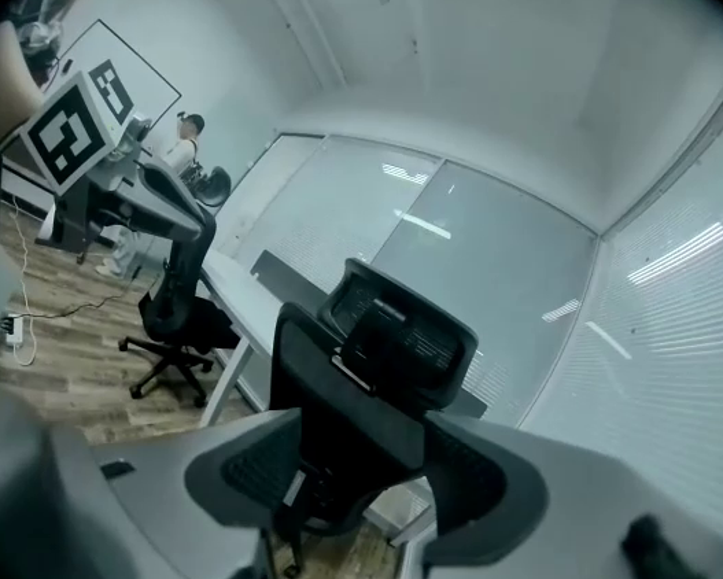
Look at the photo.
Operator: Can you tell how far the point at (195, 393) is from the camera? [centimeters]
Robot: 105.6
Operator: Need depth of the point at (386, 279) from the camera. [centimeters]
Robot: 34.1
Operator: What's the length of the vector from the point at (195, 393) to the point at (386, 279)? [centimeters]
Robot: 152.0
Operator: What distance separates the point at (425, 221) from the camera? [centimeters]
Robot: 136.3
